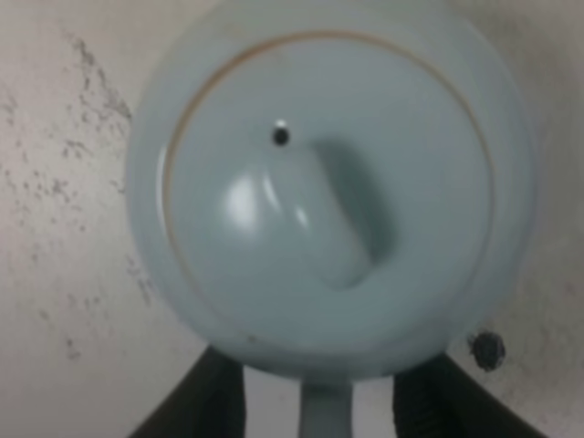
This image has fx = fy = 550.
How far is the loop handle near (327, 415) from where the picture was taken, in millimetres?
About 102 mm.
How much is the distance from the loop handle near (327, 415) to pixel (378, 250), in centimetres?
About 3.9 cm.
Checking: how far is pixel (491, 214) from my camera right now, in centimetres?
About 8.3 cm.
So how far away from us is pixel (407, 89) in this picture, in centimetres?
About 8.0 cm.
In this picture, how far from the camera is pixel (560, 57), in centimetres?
About 14.2 cm.
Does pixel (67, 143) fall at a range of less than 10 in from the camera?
Yes.
